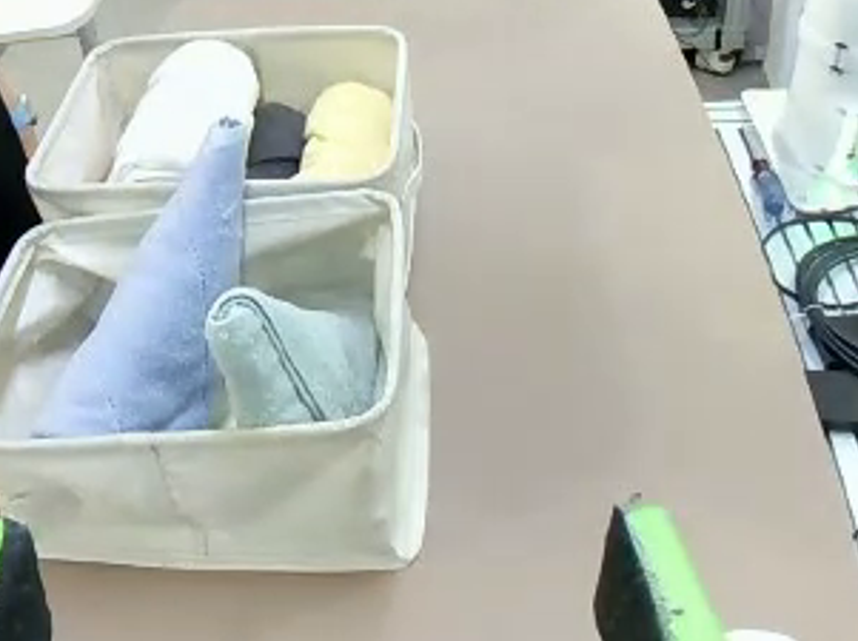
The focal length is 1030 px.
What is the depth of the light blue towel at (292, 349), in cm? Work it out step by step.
Real span ≈ 6.4 cm
Edge pixels: (292, 306), (292, 423)
Span in the image = 423 − 306 = 117 px
Depth = focal length × real span / span in the image = 1030 × 6.4 / 117 = 56.3 cm
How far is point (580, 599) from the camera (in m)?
0.586
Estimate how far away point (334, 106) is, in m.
0.859
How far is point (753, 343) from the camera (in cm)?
72.1
